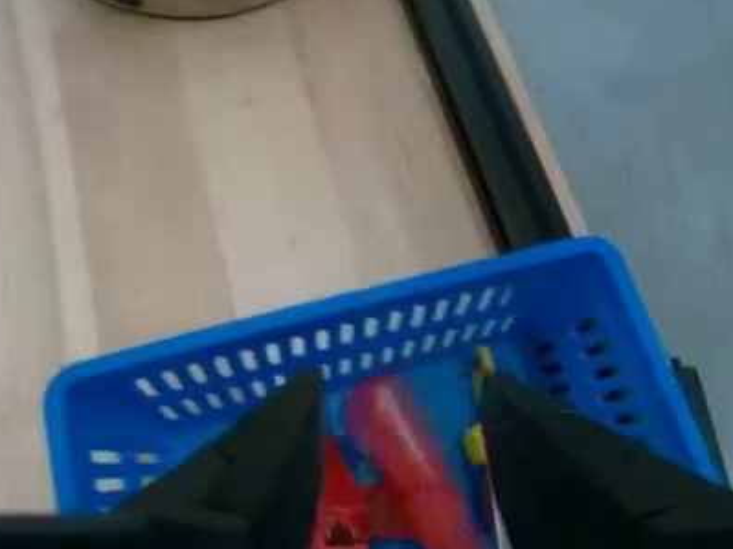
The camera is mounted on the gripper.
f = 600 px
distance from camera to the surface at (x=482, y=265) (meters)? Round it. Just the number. 0.16
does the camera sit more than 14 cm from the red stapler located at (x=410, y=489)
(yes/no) Yes.
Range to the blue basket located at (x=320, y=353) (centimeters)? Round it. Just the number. 17
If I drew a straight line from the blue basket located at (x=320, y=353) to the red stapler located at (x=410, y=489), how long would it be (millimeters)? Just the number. 50
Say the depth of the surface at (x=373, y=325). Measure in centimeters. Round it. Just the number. 17
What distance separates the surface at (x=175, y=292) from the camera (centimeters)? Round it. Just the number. 21
